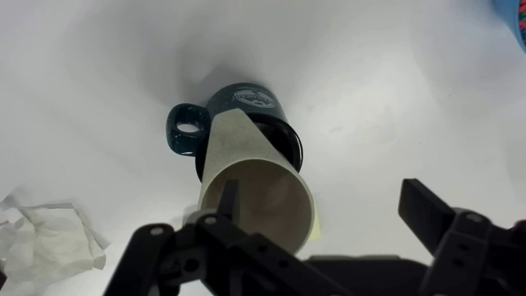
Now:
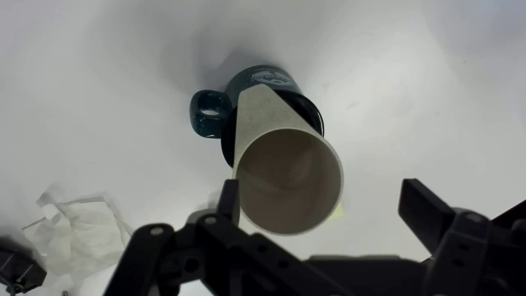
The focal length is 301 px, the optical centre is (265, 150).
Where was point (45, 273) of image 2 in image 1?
[5, 278]
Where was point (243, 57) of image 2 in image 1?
[227, 73]
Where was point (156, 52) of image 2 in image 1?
[137, 61]
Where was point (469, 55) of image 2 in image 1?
[454, 89]
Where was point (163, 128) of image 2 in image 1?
[140, 138]
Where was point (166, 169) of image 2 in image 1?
[140, 180]
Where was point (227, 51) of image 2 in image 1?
[211, 66]
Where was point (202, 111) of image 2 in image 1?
[179, 126]
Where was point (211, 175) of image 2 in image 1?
[185, 191]
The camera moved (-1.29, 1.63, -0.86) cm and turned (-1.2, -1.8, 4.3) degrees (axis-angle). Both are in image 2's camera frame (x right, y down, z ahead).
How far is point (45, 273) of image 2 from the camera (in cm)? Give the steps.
Same point in image 1: (5, 278)
Lens distortion: small
Without the rotation = (5, 278) rotated by (1.2, 1.8, -4.3) degrees = (33, 286)
Shift in y = 286 - 273 = 13 px
Pixels from centre = 286 - 150 = 136 px
Depth = (focal length * move down - pixels from centre * move ahead) / shift = (301 * 1.63 - 136 * (-0.86)) / 13 = (490.63 - (-116.96)) / 13 = 607.59 / 13 = 46.7 cm
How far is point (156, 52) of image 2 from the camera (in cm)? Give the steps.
Same point in image 1: (137, 61)
Lens distortion: small
Without the rotation = (137, 61) rotated by (1.2, 1.8, -4.3) degrees = (141, 65)
Shift in x = 141 - 156 = -15 px
Pixels from centre = 141 - 265 = -124 px
Depth = (focal length * move right - pixels from centre * move ahead) / shift = (301 * (-1.29) - (-124) * (-0.86)) / (-15) = (-388.29 - 106.64) / (-15) = -494.93 / (-15) = 33.0 cm
